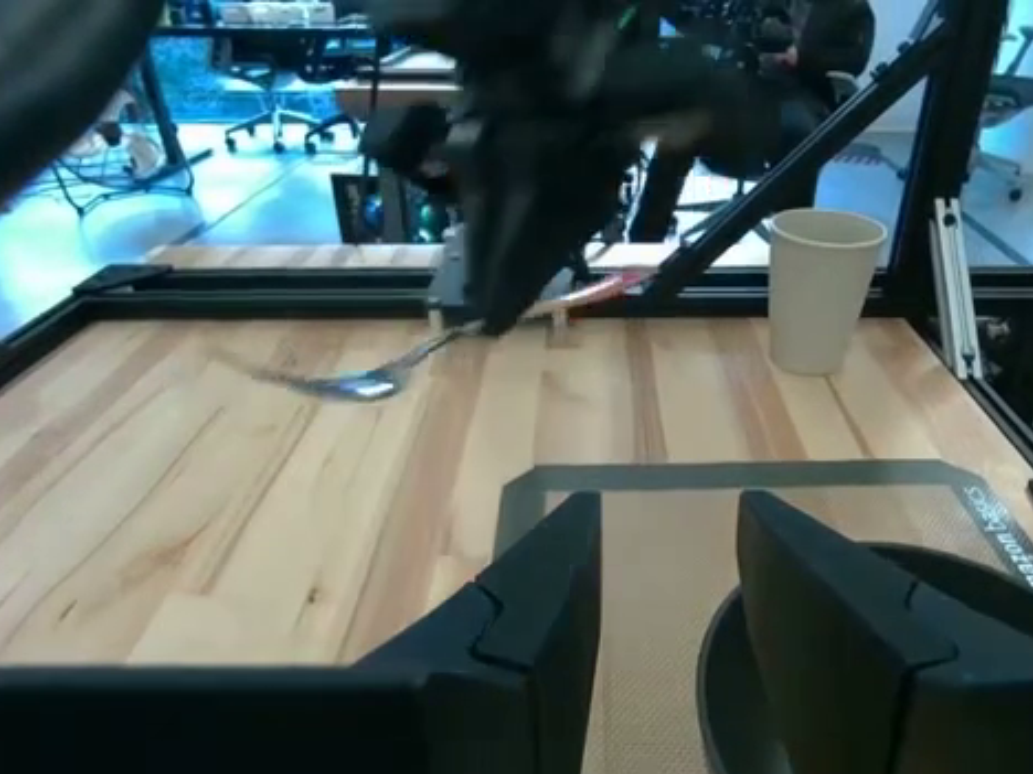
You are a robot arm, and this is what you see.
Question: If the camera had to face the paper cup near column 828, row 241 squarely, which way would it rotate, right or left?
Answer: right

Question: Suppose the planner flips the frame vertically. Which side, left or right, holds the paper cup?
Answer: right

